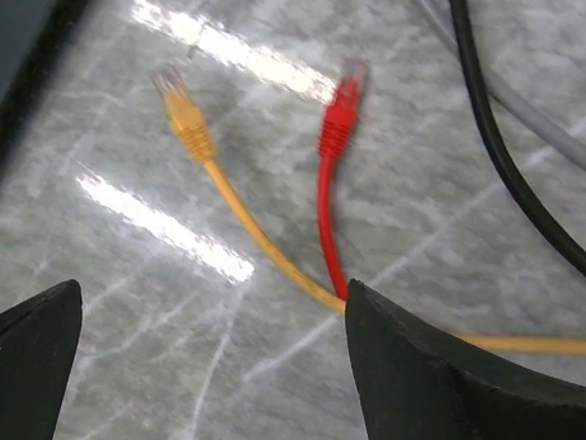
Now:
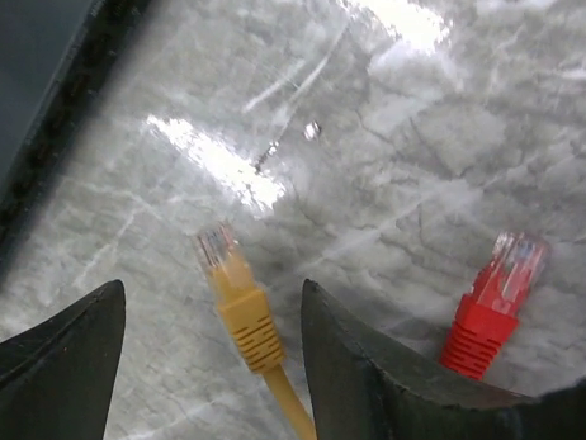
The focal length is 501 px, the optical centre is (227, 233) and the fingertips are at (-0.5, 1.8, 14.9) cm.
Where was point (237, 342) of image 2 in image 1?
[184, 143]
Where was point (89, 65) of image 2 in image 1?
out of view
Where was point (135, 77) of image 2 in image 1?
[102, 12]
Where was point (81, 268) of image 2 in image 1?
[64, 158]
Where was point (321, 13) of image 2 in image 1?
out of view
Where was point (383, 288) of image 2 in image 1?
[277, 118]
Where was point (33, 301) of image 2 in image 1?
[24, 196]
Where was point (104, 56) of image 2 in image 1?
out of view
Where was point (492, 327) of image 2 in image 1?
[342, 118]
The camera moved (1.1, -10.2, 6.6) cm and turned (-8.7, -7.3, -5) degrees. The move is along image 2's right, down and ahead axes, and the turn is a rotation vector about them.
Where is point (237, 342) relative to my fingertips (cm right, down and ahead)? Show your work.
Same point in image 1: (184, 143)
Lens distortion: small
Corrected for the turn = (184, 143) rotated by (8.7, 7.3, 5) degrees = (259, 61)
Disparity in y = 61 - 342 = -281 px
Pixels from centre = 61 - 233 = -172 px
Depth = (focal length × move down - pixels from centre × move ahead) / disparity = (501 × (-10.2) - (-172) × 6.6) / (-281) = (-5110.2 - (-1135.2)) / (-281) = -3975 / (-281) = 14.1 cm
Right of the camera = (x - centre x) × depth / focal length = (237 - 227) × 14.1 / 501 = 0.3 cm
Down from the camera = (y - centre y) × depth / focal length = (342 - 233) × 14.1 / 501 = 3.1 cm
From the fingertips = (right, down, depth) - fingertips = (0.3, 3.1, 14.1) - (-0.5, 1.8, 14.9) = (0.8, 1.3, -0.8) cm
Between the fingers? yes
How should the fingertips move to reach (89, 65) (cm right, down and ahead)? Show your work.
Same point in image 1: out of view, so can't triangulate
Estimated depth ≈ 16.6 cm
Right of the camera = (x - centre x) × depth / focal length = (89 - 227) × 16.6 / 501 = -4.6 cm
Down from the camera = (y - centre y) × depth / focal length = (65 - 233) × 16.6 / 501 = -5.6 cm
From the fingertips = (right, down, depth) - fingertips = (-4.6, -5.6, 16.6) - (-0.5, 1.8, 14.9) = (-4.1, -7.4, 1.7) cm
Between the fingers? no
